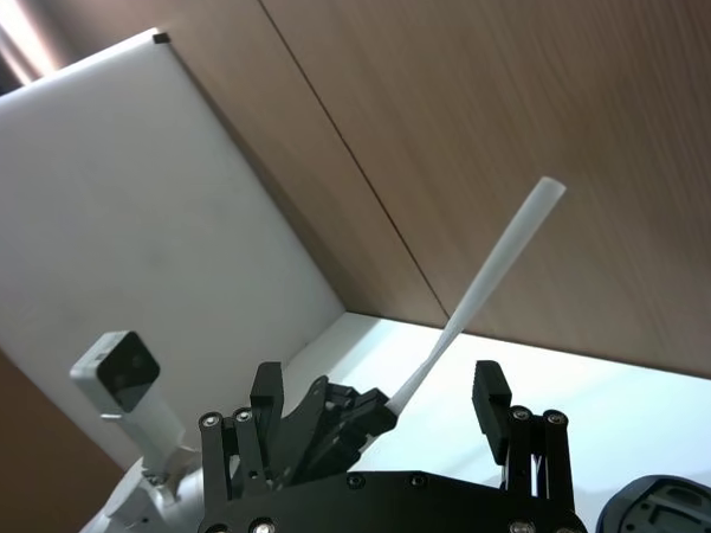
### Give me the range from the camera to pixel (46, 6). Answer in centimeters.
123.0 centimeters

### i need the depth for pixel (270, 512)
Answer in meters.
0.113 meters

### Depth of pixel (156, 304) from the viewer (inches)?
34.0 inches

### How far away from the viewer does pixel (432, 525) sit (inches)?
4.1 inches

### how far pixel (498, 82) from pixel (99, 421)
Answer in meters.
0.843 meters

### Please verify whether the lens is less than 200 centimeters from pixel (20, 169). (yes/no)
yes

